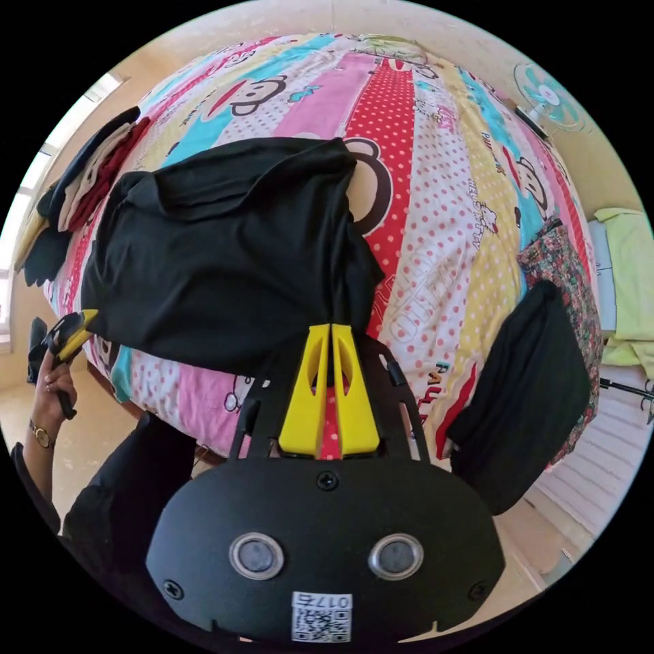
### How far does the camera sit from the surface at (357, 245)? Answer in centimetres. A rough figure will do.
In camera coordinates, the surface at (357, 245) has a depth of 19 cm.

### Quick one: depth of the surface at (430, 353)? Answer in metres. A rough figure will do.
In this image, the depth of the surface at (430, 353) is roughly 0.23 m.

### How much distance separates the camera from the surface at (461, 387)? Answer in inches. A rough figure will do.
Along the camera's viewing axis, the surface at (461, 387) is 9 in out.

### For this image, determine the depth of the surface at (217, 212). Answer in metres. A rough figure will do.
The surface at (217, 212) is at a depth of 0.19 m.

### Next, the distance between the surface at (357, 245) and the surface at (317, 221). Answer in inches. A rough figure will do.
Measured in 3D, the distance from the surface at (357, 245) to the surface at (317, 221) is 2 in.

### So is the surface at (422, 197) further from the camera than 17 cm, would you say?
yes

